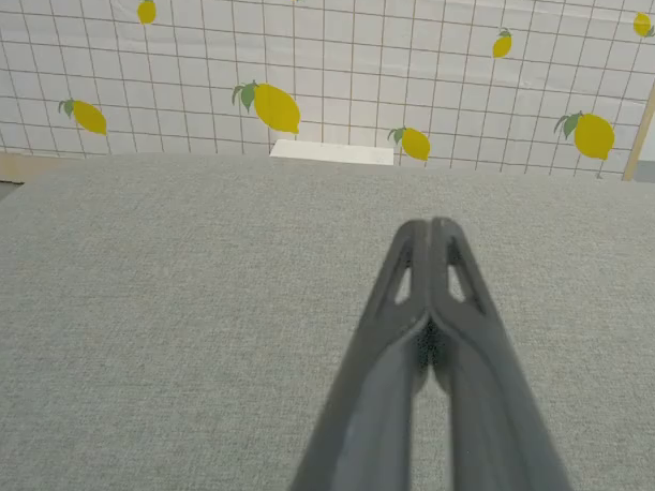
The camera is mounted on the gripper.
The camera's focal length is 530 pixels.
Please tell me the depth of the surface at (601,325) as seen from the camera. [metres] 0.285
Check whether the distance from the camera to the surface at (615,338) is below 0.2 meters. Reply YES or NO. NO
Give an estimate of the distance between the surface at (603,19) and the surface at (615,338). [metres] 0.728
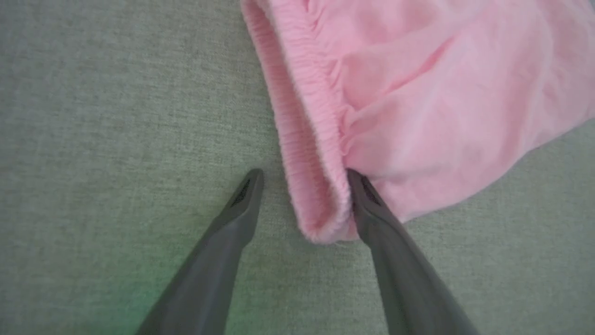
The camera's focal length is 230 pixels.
Please tell me the depth of the surface at (48,246) as seen from the camera. [metres] 0.075
Check whether the distance from the camera to the surface at (527,100) is below 0.06 meters. Reply YES or NO. NO
Give an estimate of the distance between the surface at (185,186) and the surface at (142,13). [metres] 0.078
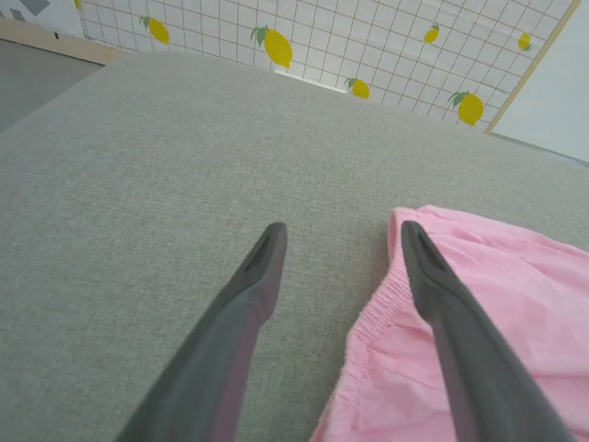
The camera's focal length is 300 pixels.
Please tell me the depth of the surface at (351,221) as seen from the camera. [metres] 0.234
Check whether the distance from the camera to the surface at (126,269) is below 0.15 meters. Reply YES or NO. NO
Give an estimate of the distance between the surface at (351,221) and the surface at (358,204). [metres] 0.020
